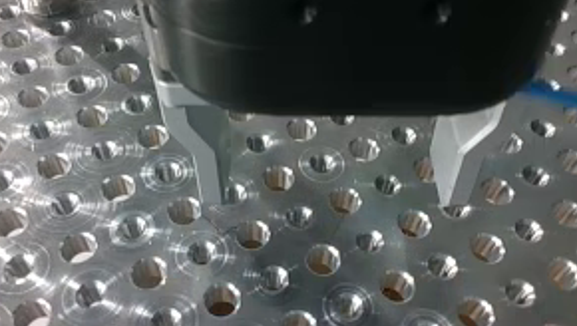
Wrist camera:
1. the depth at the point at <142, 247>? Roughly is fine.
16 centimeters
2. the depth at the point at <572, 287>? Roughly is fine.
16 centimeters
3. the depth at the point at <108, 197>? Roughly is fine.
17 centimeters
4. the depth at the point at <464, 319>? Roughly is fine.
15 centimeters
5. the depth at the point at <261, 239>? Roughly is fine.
16 centimeters
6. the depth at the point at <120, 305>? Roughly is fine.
15 centimeters
